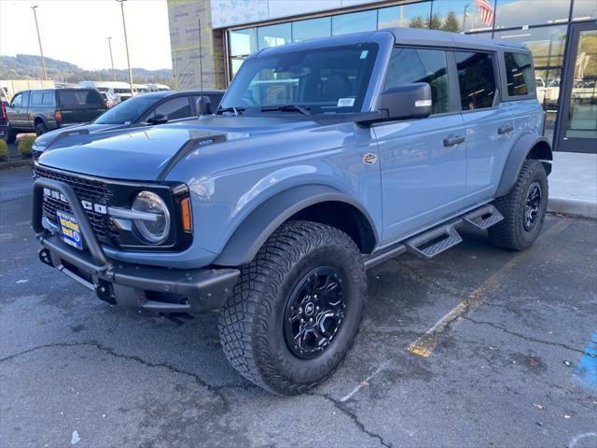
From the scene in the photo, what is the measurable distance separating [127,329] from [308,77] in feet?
7.53

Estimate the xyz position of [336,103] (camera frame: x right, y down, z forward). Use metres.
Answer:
(0.26, -0.82, 3.21)

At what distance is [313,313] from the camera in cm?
270

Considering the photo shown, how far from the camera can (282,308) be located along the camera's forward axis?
245 centimetres

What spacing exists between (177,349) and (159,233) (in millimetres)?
1265

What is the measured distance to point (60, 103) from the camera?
47.4ft

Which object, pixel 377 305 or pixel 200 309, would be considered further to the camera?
pixel 377 305

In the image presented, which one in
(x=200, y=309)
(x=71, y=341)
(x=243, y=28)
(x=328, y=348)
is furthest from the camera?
(x=243, y=28)

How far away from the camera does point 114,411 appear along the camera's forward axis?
2613mm

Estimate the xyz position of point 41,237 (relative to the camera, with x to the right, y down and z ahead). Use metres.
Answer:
(-1.63, 0.09, 3.02)

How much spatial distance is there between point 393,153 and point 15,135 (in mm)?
18304

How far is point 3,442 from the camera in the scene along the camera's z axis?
239cm

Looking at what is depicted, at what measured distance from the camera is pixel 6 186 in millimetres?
9250

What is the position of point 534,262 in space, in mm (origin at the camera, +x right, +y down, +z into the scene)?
(2343, 385, 4719)

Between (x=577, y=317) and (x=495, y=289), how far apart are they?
0.68 meters

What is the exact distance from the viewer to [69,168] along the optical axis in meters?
2.61

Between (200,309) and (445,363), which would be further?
(445,363)

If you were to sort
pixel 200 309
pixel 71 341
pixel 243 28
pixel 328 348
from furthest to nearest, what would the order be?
1. pixel 243 28
2. pixel 71 341
3. pixel 328 348
4. pixel 200 309

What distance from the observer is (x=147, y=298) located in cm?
232

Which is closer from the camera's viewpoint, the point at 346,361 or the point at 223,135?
the point at 223,135

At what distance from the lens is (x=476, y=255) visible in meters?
4.96

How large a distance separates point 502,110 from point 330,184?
2519 mm

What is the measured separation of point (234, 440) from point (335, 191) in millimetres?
1409
